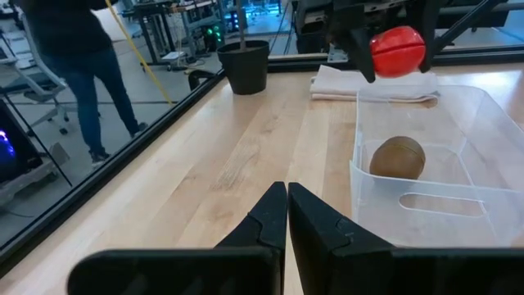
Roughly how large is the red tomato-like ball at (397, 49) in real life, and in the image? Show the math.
True size ≈ 4.7 cm
Edges: (392, 29), (404, 75)
Size in the image = √((404 - 392)² + (75 - 29)²) = 48 px
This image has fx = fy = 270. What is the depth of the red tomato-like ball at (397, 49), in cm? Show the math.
Depth = focal length · true size / size in the image = 270 · 4.7 / 48 = 26.4 cm
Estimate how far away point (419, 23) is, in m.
0.27
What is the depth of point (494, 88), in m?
0.48
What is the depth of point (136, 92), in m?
3.42
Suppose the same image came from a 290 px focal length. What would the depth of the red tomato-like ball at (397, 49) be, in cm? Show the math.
Depth = focal length · true size / size in the image = 290 · 4.7 / 48 = 28.4 cm
